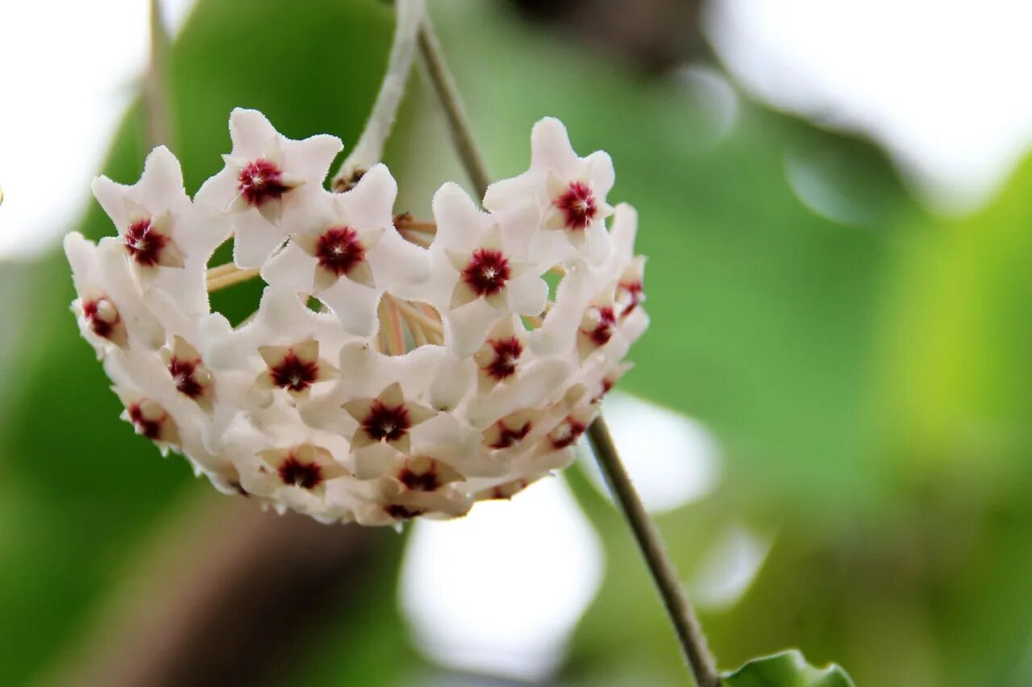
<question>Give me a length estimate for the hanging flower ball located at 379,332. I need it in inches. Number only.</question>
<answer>2.2</answer>
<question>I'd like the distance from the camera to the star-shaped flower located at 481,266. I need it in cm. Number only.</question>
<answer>18.2</answer>
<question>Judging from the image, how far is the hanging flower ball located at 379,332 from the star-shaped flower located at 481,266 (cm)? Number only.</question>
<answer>2.0</answer>
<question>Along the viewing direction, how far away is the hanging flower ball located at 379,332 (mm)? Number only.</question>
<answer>197</answer>
